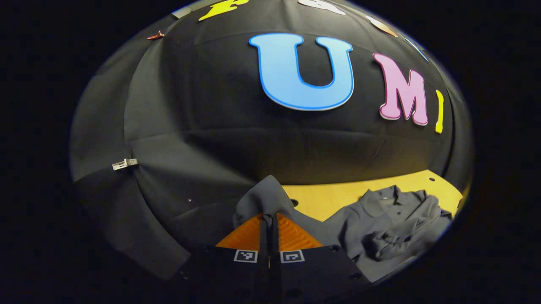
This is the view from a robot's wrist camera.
How far away does point (243, 105) sit from the point where this was shot?
A) 15.2 in B) 26.8 in
Answer: A
When you look at this photo, can you tell me which of the two, point (163, 131) or point (332, 181), is positioned farther away from the camera that took it?
A) point (163, 131) B) point (332, 181)
Answer: B
distance from camera to point (270, 226)?
A) 4.4 in B) 7.1 in C) 2.7 in D) 1.7 in
Answer: A
